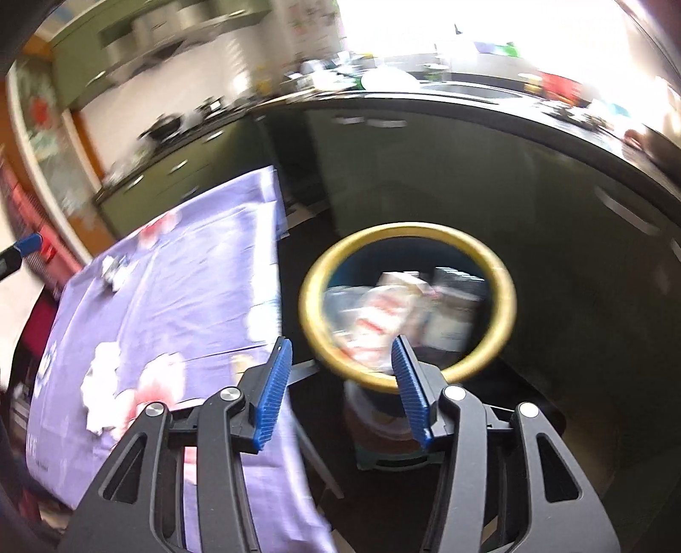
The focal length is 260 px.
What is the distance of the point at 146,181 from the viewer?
135.4 centimetres

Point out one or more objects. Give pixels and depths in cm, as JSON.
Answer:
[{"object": "yellow-rimmed blue bin", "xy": [505, 298], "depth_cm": 23.2}, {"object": "carton", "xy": [383, 315], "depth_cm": 27.3}, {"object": "small wrapper", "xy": [113, 268], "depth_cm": 33.4}]

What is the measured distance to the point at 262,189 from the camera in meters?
0.410

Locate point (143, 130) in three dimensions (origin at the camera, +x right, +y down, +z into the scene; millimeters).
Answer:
(-1607, -1243, 1449)

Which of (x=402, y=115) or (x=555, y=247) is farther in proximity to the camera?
(x=402, y=115)

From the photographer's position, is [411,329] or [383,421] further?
[383,421]

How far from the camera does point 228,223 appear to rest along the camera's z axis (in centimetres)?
37.2

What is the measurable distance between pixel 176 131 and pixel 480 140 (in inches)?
79.93

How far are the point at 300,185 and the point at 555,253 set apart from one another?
1.381 m

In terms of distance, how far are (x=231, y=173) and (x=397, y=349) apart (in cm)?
194.1

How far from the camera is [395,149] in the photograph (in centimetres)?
65.2

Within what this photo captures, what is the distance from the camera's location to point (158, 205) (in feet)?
4.891

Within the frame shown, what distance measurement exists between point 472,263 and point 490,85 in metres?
0.910

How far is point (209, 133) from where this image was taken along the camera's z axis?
1440 millimetres

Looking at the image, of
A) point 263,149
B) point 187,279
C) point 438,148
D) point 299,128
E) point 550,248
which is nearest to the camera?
point 187,279

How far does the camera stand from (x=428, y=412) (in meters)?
0.070

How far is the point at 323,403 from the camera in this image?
83.1 centimetres

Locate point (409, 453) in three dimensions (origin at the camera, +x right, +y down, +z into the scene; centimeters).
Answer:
(14.2, 34.4, 42.7)
